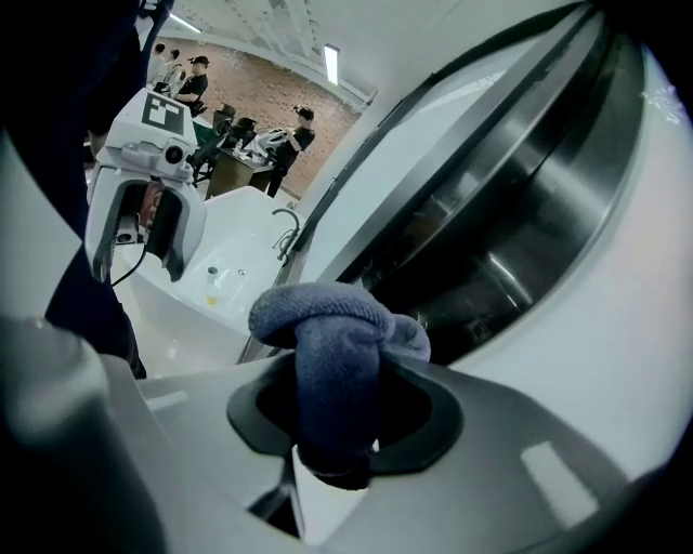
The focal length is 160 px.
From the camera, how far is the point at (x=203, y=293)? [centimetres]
about 93 centimetres

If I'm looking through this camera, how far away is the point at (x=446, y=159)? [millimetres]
about 127 millimetres

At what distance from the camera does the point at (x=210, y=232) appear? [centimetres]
about 112 centimetres

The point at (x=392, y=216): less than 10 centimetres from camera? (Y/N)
N

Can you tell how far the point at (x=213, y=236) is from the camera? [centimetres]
about 118 centimetres

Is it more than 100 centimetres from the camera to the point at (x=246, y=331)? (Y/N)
N

